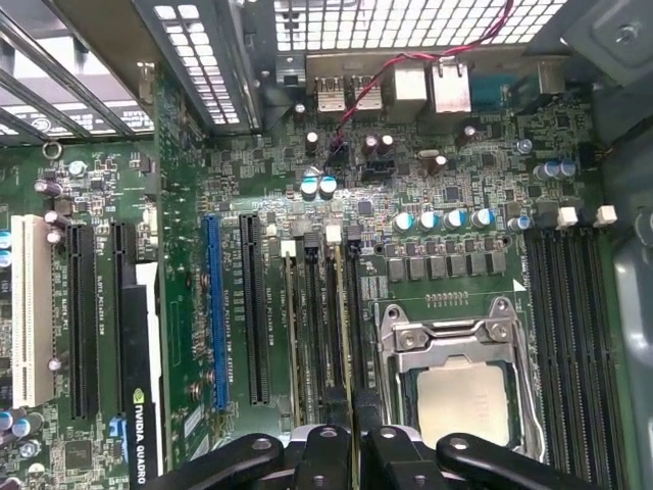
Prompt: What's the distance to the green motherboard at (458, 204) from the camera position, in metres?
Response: Roughly 0.208 metres.

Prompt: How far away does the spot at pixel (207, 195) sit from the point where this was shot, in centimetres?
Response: Roughly 20.1 centimetres.

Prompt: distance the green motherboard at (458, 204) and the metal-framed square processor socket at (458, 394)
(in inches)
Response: Roughly 3.7 inches.

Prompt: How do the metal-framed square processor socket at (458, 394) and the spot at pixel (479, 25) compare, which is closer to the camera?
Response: The spot at pixel (479, 25).

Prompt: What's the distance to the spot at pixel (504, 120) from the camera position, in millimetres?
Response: Roughly 214 millimetres.

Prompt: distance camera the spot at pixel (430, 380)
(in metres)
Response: Roughly 0.193 metres.

